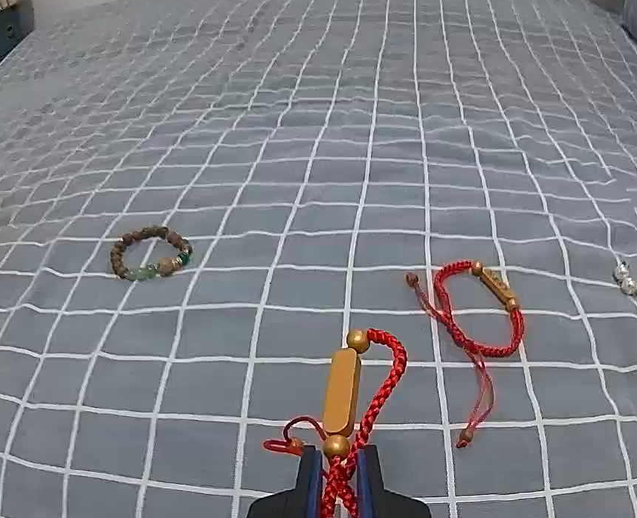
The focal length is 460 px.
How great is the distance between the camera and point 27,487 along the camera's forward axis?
19.0cm

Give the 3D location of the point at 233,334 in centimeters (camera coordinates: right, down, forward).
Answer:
(-4.8, 4.2, 25.2)

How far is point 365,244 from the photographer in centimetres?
30.5

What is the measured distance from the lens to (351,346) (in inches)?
5.51

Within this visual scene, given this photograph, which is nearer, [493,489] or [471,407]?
[493,489]

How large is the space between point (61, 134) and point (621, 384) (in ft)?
2.172

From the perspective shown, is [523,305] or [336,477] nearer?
[336,477]

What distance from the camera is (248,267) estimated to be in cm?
29.4

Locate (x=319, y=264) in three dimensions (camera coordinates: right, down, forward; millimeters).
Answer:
(0, 3, 292)

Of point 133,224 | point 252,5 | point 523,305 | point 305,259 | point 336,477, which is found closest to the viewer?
point 336,477

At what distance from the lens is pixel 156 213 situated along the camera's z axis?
0.355 meters

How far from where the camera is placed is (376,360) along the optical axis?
0.232m

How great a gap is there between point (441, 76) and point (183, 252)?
17.01 inches

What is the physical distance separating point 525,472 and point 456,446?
0.121 feet

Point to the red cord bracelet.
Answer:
(357, 407)

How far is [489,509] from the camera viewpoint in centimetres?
17.0

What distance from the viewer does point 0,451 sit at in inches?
8.00

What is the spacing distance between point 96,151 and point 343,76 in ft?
1.024
